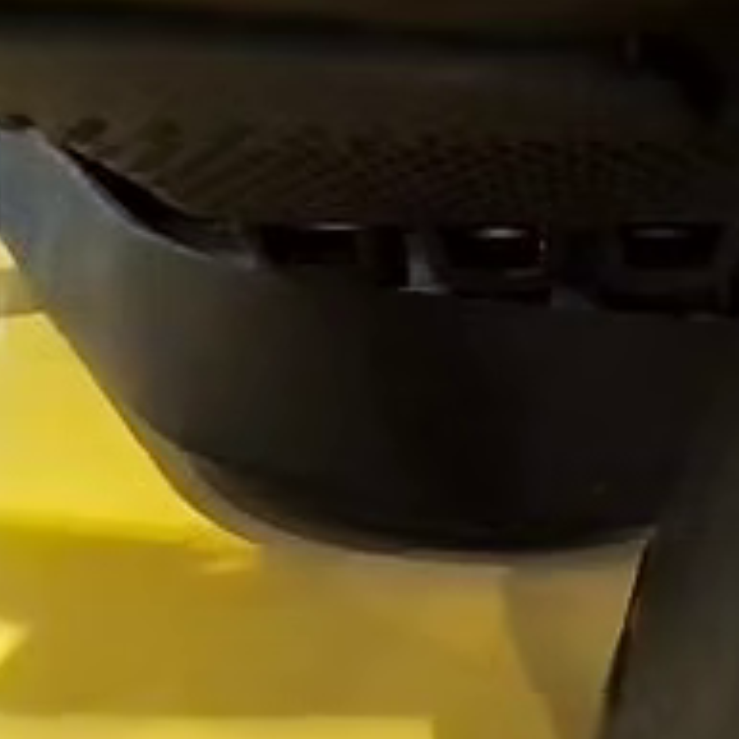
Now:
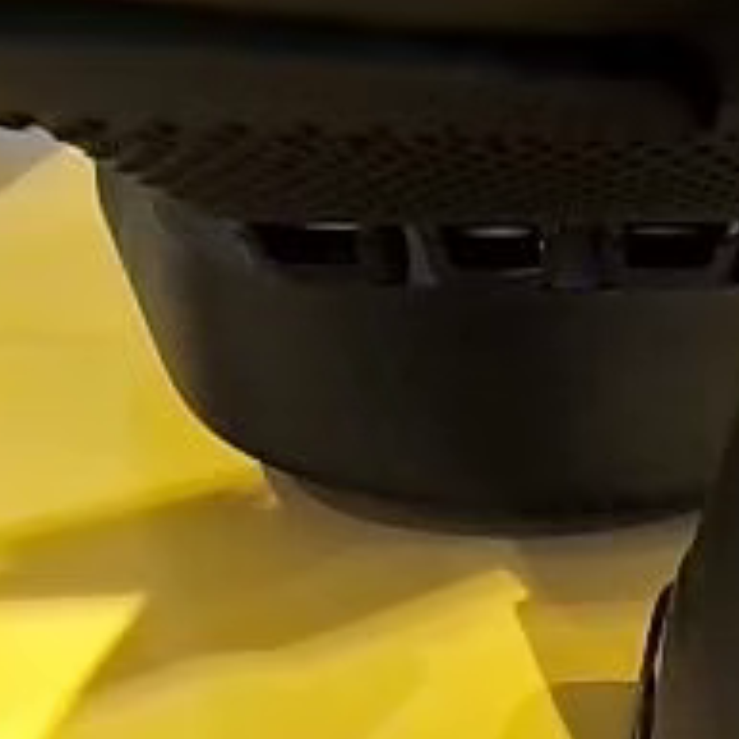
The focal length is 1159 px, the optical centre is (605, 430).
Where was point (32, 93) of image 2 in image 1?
on the gripper
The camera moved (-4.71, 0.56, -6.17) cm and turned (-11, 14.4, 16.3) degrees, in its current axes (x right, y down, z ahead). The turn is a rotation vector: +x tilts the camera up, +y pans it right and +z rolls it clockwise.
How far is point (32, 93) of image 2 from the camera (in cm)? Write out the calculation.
In image 1: it moves with the camera, so can't triangulate
Depth by eye ~ 6.4 cm
